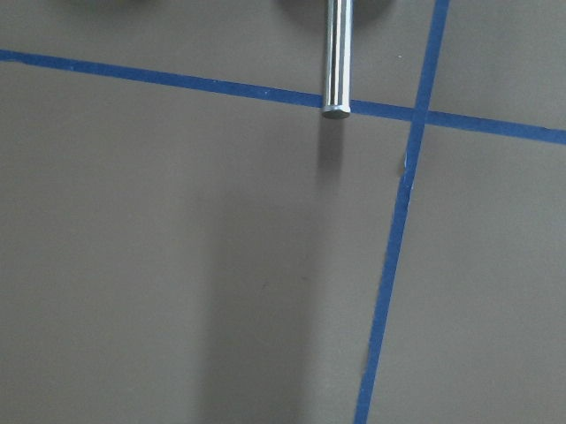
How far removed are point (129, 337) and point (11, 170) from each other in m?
0.182

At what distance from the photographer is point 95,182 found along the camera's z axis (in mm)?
349

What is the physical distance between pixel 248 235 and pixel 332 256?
6.9 centimetres

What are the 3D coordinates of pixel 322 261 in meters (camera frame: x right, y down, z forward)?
(0.030, 0.040, 0.321)

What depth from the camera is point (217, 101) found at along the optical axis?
12.95 inches

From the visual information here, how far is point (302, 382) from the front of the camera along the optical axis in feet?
1.077

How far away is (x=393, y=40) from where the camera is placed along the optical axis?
306 millimetres

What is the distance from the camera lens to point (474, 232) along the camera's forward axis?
0.303m

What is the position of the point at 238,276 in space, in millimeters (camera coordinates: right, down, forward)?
(-37, 54, 333)

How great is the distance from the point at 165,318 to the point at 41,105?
21.3 centimetres

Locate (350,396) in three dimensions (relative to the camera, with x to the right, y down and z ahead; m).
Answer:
(0.052, 0.147, 0.323)

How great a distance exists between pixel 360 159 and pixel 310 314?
12.8cm

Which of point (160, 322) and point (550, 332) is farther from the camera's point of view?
point (160, 322)

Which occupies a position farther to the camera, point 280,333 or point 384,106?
point 280,333

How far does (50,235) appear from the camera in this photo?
0.358 metres

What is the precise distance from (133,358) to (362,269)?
0.209 metres

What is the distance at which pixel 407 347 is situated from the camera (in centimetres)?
31.4

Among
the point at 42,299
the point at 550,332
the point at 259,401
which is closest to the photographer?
the point at 550,332

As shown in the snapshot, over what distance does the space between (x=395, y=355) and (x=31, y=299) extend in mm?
317

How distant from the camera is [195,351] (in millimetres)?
341

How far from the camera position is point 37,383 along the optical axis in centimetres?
36.6

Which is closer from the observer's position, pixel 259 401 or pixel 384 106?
pixel 384 106

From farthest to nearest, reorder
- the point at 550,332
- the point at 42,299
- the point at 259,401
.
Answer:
the point at 42,299 > the point at 259,401 > the point at 550,332
